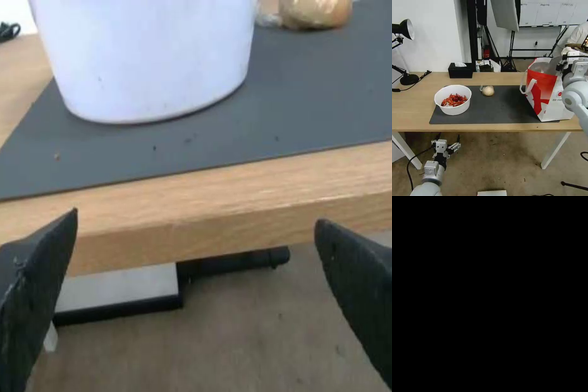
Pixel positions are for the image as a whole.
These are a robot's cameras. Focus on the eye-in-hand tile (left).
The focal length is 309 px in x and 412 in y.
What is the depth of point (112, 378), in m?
1.002
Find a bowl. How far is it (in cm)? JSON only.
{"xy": [146, 57], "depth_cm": 23.4}
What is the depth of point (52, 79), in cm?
40.9
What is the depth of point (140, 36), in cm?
22.5
